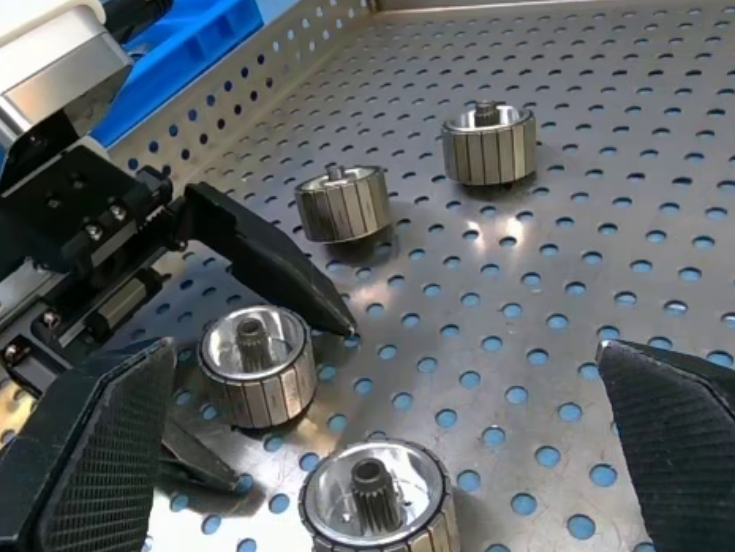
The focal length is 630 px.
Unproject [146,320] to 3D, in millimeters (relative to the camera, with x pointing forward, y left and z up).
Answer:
(261, 95, -19)

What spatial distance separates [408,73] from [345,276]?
17.5cm

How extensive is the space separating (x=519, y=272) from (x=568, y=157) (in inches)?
2.91

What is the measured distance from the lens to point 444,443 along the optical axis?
0.186m

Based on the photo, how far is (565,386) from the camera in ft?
0.626

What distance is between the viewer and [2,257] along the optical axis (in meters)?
0.183

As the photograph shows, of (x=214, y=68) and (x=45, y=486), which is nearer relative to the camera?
(x=45, y=486)

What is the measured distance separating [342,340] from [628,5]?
0.887ft

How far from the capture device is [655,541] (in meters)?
0.090

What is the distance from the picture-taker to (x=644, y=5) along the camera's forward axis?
362 mm

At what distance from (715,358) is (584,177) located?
0.100 meters

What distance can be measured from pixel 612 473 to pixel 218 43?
318 millimetres

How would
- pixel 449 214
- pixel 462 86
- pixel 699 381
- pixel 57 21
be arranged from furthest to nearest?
pixel 462 86 > pixel 449 214 > pixel 57 21 > pixel 699 381

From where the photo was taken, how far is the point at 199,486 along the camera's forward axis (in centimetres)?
19.0

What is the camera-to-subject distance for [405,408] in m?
0.198

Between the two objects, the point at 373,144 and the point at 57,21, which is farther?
the point at 373,144

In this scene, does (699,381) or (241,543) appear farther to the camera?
(241,543)

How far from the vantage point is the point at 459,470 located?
17.8 centimetres

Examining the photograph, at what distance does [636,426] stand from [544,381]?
10.0cm

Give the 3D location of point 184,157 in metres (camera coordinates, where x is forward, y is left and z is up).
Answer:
(0.346, 0.103, 0.066)

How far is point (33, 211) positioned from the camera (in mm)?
181

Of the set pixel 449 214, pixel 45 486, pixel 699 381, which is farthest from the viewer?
pixel 449 214

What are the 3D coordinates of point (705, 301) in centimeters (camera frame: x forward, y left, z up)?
(20.2, -10.4, -0.8)
